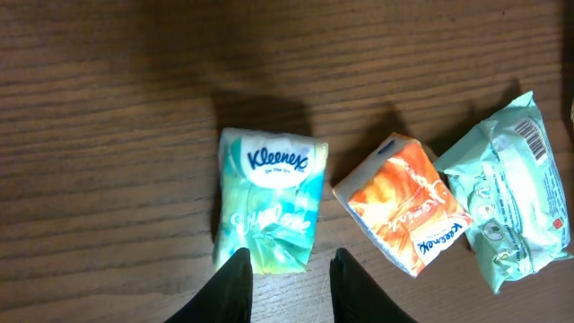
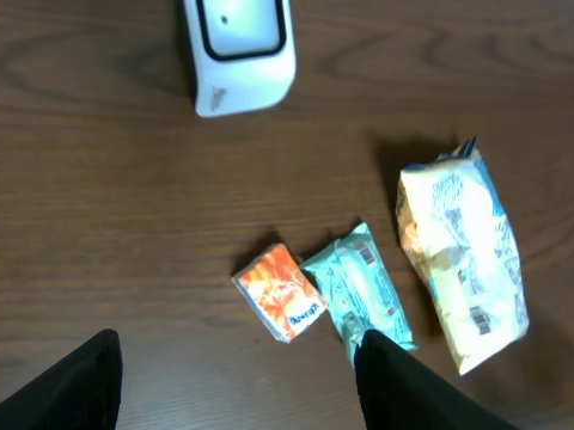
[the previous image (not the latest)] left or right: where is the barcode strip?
right

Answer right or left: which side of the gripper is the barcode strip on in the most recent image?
right

